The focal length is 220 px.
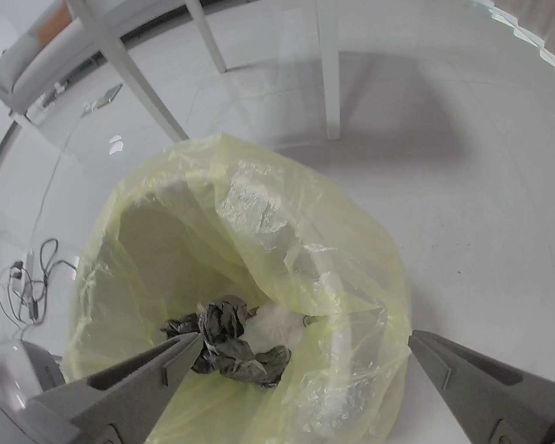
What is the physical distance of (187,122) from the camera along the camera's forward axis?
0.597 m

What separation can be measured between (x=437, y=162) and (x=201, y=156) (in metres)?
0.426

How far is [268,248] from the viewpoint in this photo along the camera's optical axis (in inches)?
5.20

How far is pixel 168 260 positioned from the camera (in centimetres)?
21.1

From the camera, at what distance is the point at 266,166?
14.3 centimetres

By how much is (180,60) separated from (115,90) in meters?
0.389

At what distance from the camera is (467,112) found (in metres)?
0.393

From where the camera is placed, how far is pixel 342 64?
0.547 m

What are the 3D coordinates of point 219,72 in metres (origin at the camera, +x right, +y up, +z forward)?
(-0.205, 0.499, 0.671)

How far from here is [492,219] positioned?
299mm

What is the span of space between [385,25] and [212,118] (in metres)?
0.730

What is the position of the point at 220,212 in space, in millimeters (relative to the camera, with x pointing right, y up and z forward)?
(-40, 6, 157)

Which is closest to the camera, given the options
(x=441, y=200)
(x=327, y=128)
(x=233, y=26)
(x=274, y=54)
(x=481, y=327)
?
(x=481, y=327)

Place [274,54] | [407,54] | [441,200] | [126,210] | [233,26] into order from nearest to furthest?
[126,210] → [441,200] → [407,54] → [274,54] → [233,26]

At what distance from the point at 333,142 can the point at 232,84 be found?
39.9 centimetres

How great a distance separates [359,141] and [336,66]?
0.172 metres

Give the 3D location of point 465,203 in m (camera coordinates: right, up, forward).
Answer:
(0.339, 0.034, 0.325)

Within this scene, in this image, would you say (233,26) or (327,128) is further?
(233,26)

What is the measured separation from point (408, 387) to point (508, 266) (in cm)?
26.6

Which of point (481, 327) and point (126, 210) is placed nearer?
point (126, 210)

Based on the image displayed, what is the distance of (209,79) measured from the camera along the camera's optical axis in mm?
669

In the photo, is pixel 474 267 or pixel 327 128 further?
pixel 327 128

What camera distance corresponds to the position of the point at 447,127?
391mm
